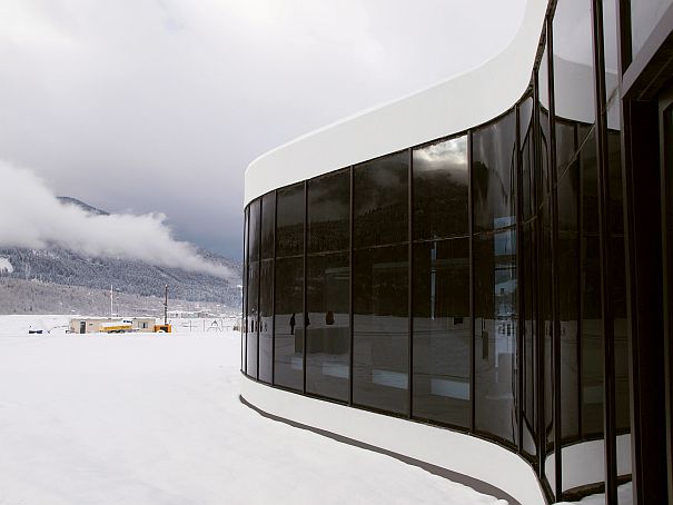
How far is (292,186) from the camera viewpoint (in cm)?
1395

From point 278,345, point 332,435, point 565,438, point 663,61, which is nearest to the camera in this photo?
point 663,61

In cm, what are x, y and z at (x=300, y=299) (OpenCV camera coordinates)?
(-79, 105, 1339)

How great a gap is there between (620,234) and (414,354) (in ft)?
21.8

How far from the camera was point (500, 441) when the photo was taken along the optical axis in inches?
331

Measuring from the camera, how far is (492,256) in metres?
8.86

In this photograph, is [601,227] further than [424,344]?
No

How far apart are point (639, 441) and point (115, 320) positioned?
7182 cm

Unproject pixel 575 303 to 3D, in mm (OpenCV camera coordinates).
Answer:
(2061, 436, 5188)

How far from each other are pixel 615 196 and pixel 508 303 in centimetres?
479

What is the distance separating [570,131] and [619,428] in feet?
8.48

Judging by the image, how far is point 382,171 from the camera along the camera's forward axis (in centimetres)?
1132

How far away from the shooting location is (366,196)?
1162cm

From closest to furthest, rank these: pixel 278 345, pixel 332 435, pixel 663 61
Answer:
1. pixel 663 61
2. pixel 332 435
3. pixel 278 345

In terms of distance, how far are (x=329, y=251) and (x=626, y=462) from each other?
30.2 feet

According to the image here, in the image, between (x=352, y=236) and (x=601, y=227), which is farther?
(x=352, y=236)

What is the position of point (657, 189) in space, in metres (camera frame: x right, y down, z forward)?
(1.78, -0.35, 3.32)

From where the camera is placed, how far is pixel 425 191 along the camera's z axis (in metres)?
10.2

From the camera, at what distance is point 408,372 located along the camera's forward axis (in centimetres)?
1022

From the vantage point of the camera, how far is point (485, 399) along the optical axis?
348 inches

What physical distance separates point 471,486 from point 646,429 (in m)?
5.82

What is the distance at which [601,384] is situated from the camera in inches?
170

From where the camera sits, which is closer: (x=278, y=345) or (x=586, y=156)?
(x=586, y=156)
